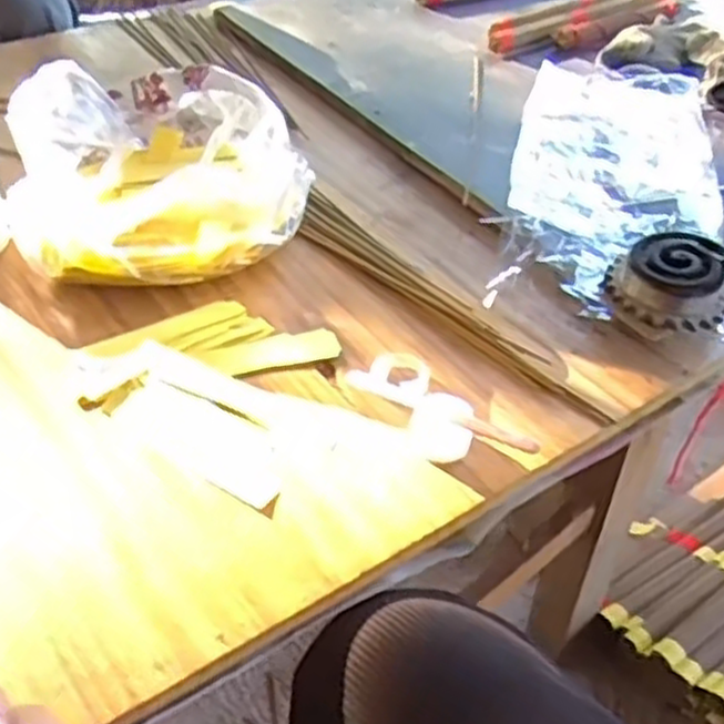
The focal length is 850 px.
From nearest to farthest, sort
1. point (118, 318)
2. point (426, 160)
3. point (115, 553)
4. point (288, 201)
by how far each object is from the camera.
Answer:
1. point (115, 553)
2. point (118, 318)
3. point (288, 201)
4. point (426, 160)

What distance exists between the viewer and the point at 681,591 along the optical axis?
873 mm

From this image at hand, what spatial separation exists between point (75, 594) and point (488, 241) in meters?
0.409

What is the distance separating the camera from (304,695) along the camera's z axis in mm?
444

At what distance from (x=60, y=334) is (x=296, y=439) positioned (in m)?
0.191

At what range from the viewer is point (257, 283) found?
635 millimetres

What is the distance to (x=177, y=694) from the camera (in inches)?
16.20

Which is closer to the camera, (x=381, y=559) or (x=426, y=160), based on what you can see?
(x=381, y=559)

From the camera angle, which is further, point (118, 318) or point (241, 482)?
point (118, 318)

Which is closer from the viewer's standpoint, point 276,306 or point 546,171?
point 276,306

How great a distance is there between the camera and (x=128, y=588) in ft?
1.487

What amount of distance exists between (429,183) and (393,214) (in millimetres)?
54

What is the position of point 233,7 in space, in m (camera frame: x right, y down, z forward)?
(-0.152, -0.419, 0.994)

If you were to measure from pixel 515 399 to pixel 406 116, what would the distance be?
0.349 metres

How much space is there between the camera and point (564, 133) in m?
0.752

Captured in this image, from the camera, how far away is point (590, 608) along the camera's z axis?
2.810ft

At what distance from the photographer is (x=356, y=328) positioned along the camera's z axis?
0.604 metres

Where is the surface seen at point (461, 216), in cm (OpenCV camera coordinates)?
(8.3, -12.1, 70.2)

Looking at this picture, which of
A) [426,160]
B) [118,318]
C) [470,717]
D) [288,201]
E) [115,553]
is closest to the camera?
[470,717]

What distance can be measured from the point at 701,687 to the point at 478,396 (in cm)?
40.4

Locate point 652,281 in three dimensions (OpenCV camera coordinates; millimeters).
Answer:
(199, -56, 579)

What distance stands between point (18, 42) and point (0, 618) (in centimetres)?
75.5

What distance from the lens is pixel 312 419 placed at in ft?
1.768
